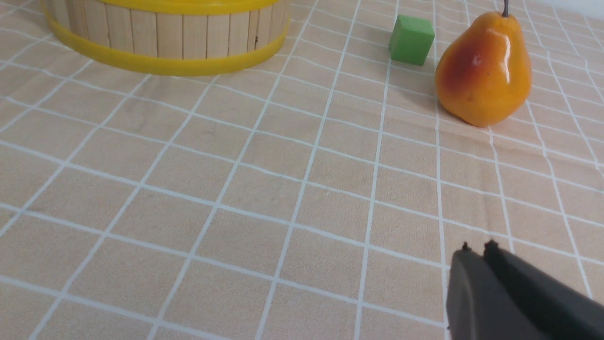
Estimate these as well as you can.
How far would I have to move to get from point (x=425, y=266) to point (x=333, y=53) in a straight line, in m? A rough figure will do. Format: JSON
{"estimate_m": 0.25}
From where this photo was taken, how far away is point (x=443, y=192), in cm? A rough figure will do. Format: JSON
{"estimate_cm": 31}
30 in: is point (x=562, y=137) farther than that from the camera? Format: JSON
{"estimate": false}
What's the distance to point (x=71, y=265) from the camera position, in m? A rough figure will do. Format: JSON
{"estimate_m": 0.23}
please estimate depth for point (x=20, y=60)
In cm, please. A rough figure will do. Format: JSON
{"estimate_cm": 34}
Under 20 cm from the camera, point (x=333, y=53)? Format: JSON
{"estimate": false}
